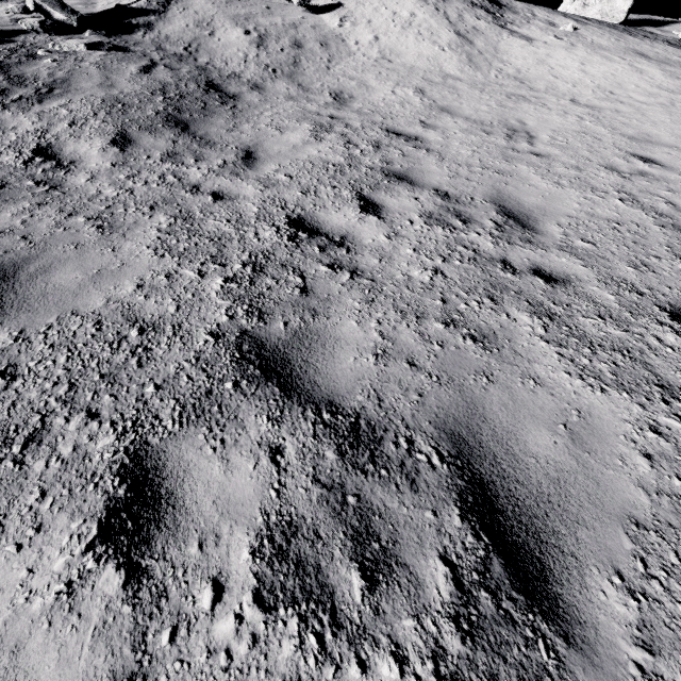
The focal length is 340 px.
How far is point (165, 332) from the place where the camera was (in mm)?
2709

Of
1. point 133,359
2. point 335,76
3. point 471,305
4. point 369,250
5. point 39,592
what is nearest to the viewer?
point 39,592

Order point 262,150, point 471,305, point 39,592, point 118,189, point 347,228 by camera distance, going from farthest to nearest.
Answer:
1. point 262,150
2. point 118,189
3. point 347,228
4. point 471,305
5. point 39,592

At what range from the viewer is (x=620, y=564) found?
5.77 ft

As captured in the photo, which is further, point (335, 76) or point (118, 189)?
point (335, 76)

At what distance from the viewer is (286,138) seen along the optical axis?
20.3 ft

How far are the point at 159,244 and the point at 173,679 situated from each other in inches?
140

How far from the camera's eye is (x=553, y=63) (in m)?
10.9

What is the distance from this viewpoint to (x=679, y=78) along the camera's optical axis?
33.8 ft

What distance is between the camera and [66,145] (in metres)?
5.11

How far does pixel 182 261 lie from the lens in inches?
136

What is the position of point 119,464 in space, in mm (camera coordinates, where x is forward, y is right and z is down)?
(1931, -1252, 703)

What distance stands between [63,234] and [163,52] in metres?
7.85

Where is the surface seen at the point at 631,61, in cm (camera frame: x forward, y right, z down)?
(1126, 962, -923)

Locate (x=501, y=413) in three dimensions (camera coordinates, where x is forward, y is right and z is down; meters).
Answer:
(2.39, 1.13, 0.51)

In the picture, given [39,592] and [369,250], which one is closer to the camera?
[39,592]

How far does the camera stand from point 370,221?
4.30 meters

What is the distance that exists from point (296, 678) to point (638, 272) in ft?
15.6

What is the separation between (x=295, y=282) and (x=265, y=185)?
2.30 m

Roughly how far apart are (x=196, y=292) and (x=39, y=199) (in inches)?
113

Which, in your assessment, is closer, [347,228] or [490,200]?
[347,228]

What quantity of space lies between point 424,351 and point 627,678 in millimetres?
1967

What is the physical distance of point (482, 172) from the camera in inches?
222
